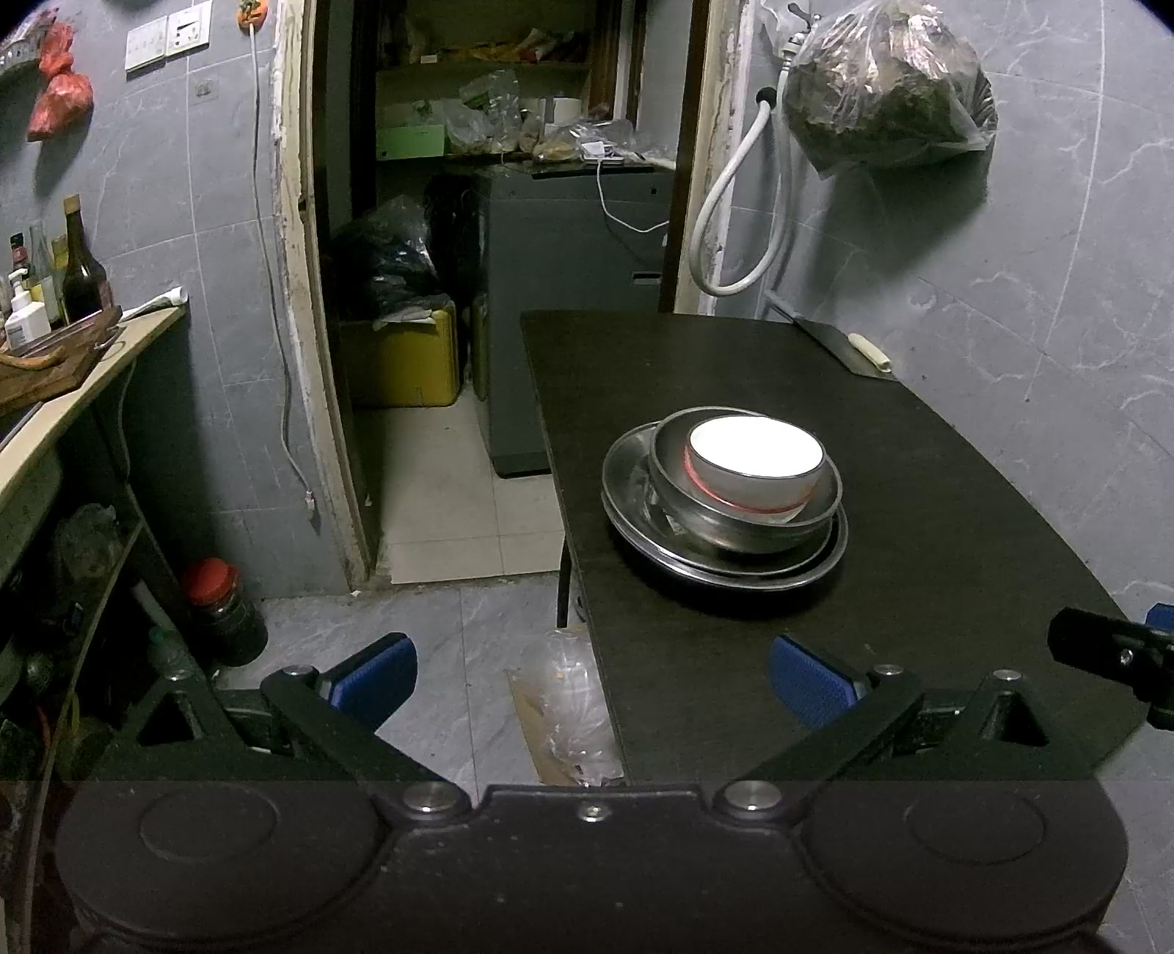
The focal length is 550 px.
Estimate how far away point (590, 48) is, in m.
1.501
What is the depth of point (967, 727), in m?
0.068
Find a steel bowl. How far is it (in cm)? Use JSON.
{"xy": [739, 531], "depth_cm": 31.0}
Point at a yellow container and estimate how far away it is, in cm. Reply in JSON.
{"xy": [397, 365], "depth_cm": 175.1}
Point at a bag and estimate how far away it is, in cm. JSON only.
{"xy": [882, 87], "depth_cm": 40.1}
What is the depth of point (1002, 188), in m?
0.408
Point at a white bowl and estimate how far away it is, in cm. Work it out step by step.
Location: (760, 465)
Edges: (687, 442), (816, 482)
Apparent size = √((816 − 687)² + (482 − 442)²) = 135 px
Actual size ≈ 8.5 cm
Distance from the camera = focal length × actual size ÷ apparent size = 550 × 8.5 ÷ 135 = 34.6 cm
